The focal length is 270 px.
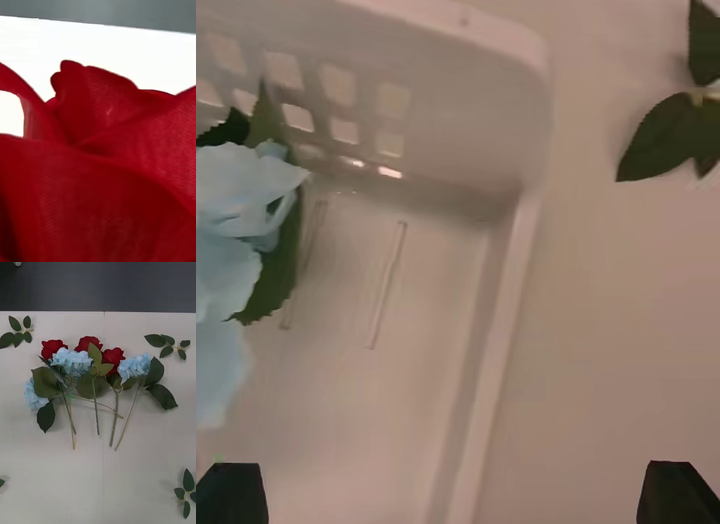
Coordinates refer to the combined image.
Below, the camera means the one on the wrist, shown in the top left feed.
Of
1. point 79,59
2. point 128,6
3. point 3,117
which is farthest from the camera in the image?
point 128,6

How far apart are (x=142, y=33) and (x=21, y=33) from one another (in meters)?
0.16

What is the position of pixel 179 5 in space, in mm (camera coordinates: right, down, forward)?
(454, -697, 1506)

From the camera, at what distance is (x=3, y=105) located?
0.978 feet

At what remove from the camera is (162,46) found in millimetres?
384

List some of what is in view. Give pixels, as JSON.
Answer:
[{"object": "red rose", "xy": [115, 223]}]

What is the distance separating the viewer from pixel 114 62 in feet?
1.16

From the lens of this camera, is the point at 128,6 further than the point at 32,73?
Yes

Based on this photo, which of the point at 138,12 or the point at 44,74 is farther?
the point at 138,12

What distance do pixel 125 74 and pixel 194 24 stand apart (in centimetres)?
135.6

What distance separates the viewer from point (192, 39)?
409mm

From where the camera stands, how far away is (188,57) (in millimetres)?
394

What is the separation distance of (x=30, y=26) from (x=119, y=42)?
115 millimetres

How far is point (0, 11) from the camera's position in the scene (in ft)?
3.92

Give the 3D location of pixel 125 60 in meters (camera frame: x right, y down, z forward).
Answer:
(0.036, -0.093, 0.359)

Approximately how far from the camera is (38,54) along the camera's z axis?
32.5 centimetres

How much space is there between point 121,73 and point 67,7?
1.09m

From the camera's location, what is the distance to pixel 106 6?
1.37 metres
